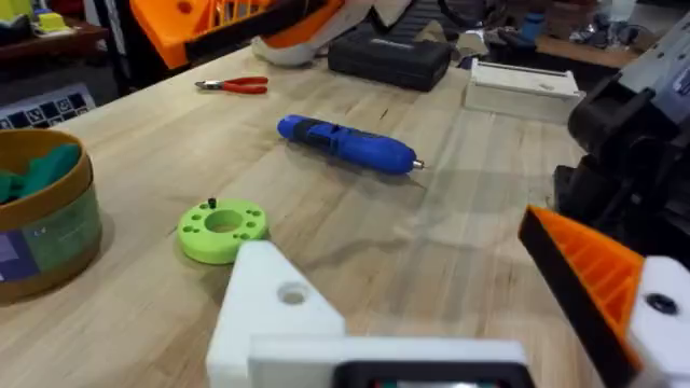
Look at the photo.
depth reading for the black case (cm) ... 77.0
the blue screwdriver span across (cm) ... 4.3
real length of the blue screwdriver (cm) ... 21.7
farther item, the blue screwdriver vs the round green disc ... blue screwdriver
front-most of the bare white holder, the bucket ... bare white holder
